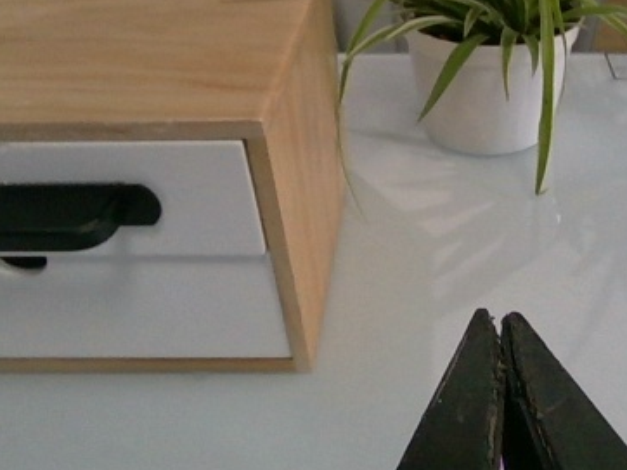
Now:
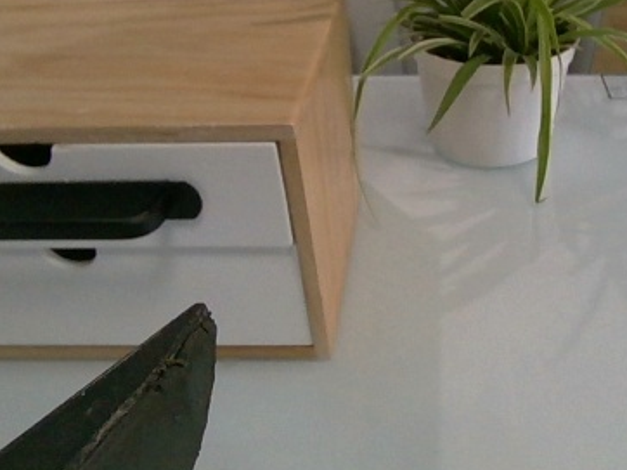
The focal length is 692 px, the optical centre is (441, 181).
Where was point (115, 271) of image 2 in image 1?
[68, 280]
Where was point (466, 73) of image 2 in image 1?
[462, 54]
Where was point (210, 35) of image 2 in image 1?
[175, 14]
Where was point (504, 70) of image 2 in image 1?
[503, 51]
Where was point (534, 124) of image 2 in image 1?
[534, 108]
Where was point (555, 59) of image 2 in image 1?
[558, 39]
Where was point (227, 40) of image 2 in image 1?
[194, 20]
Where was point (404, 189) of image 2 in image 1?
[394, 179]
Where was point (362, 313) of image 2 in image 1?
[347, 318]
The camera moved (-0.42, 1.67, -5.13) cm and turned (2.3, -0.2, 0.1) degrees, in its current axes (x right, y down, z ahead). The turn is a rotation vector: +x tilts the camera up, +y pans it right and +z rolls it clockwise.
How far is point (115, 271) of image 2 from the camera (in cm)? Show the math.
In image 1: (68, 280)
Lens distortion: small
Without the rotation = (68, 280) rotated by (-2.3, 0.2, -0.1) degrees = (69, 309)
Parallax in x = 69 - 115 = -46 px
Pixels from centre = 69 - 441 = -372 px
Depth = (focal length * move right - pixels from centre * move ahead) / parallax = (692 * (-0.42) - (-372) * (-5.13)) / (-46) = (-290.64 - 1908.36) / (-46) = -2199 / (-46) = 47.8 cm
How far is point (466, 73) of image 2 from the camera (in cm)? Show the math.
In image 1: (462, 54)
Lens distortion: small
Without the rotation = (462, 54) rotated by (-2.3, 0.2, -0.1) degrees = (464, 82)
Parallax in y = 82 - 73 = 9 px, too small to triangulate
Depth by eye ≈ 63.5 cm
